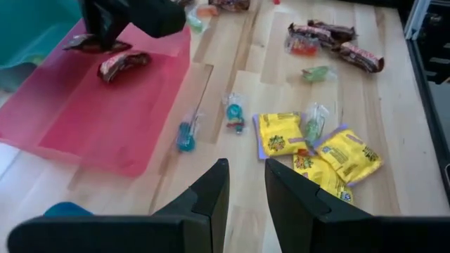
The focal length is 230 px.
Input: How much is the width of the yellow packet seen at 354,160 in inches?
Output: 2.8
